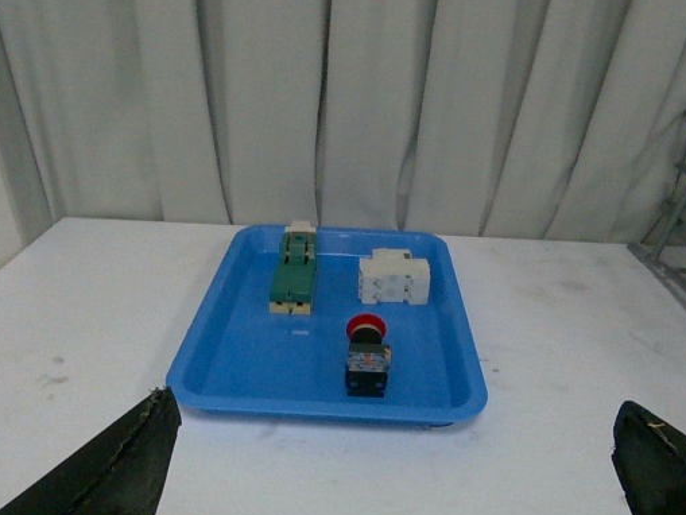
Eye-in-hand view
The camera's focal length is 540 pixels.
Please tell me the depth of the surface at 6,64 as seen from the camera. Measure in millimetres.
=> Around 640 millimeters
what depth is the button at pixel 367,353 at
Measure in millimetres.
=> Around 475 millimeters
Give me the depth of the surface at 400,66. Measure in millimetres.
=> Around 627 millimeters
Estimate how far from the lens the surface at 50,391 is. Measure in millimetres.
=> Around 465 millimeters
